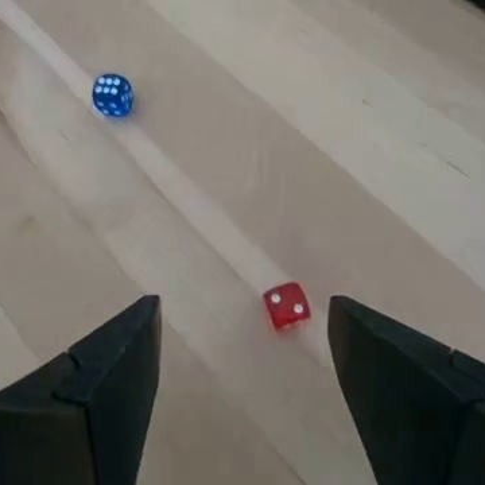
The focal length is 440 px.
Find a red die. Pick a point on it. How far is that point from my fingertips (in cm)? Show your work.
Where the fingertips would meet: pixel (252, 315), depth ≈ 10.9 cm
Red die: pixel (284, 298), depth ≈ 15.8 cm
Ahead = object depth - fingertip depth = 15.8 - 10.9 = 4.9 cm
Right of the fingertips ≈ 1.6 cm
Down from the fingertips ≈ 0.2 cm
Distance = √(ahead² + right² + down²) = √(4.9² + 1.6² + 0.2²) = 5.2 cm
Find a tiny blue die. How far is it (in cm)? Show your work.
Pixel: (111, 92)
Edges: (112, 74), (112, 116)
Apparent span = 116 - 74 = 42 px
True span ≈ 1.8 cm
Depth = focal length · true span / apparent span = 440 · 1.8 / 42 = 18.9 cm
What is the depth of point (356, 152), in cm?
18.0
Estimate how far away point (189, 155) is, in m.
0.19
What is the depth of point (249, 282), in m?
0.17
